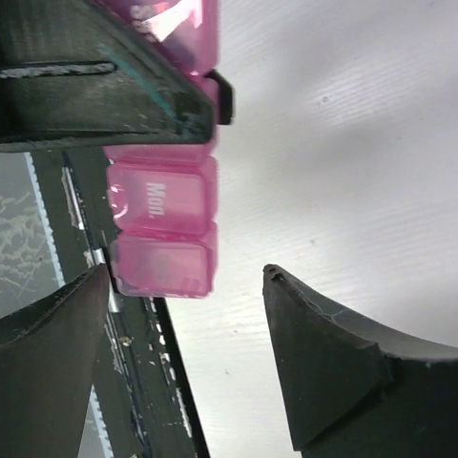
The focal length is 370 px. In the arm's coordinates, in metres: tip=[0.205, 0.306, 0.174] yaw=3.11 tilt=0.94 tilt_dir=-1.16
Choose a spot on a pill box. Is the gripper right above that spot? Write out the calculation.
Pill box: pixel (161, 229)
Where the gripper would land: (185, 272)
Error right in the image ≈ -0.005 m
Error up in the image ≈ 0.017 m
Image right, in the arm's axes = (cos(yaw), sin(yaw)) = (cos(3.11), sin(3.11)) = (-1.000, 0.032)
Image up, in the arm's axes = (-sin(yaw), cos(yaw)) = (-0.032, -1.000)
Move = error right · image right + error up · image up = -0.005 · (-1.000, 0.032) + 0.017 · (-0.032, -1.000) = (0.004, -0.017) m
Goal = tip + move = (0.205, 0.306) + (0.004, -0.017) = (0.209, 0.289) m
Distance to move = √(0.004² + (-0.017)²) = 0.017 m
Lined up (within 0.02 m)? 0.017 < 0.02, so yes
